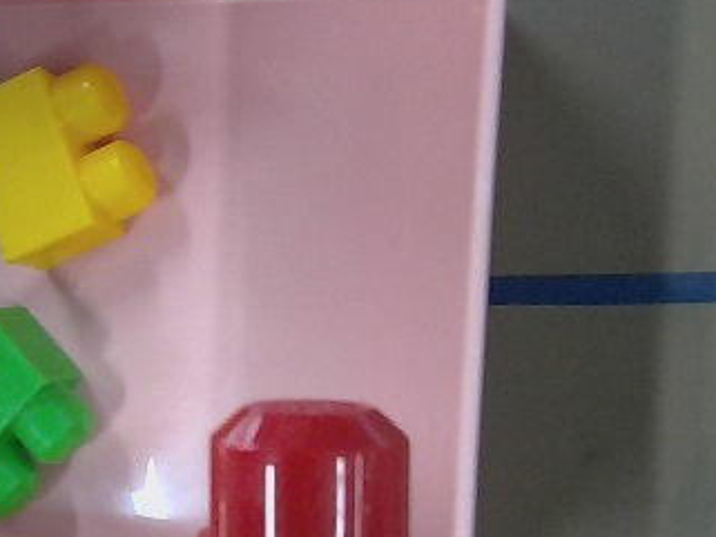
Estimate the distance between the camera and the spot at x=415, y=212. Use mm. 369
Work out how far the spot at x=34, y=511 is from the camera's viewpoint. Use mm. 394
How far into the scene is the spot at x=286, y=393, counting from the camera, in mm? 376
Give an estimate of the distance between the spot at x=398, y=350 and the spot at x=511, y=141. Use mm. 82
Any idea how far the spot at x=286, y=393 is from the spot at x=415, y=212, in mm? 80
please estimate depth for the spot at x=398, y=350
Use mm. 368
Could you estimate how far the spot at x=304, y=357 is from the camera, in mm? 375
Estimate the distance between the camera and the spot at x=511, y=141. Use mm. 367
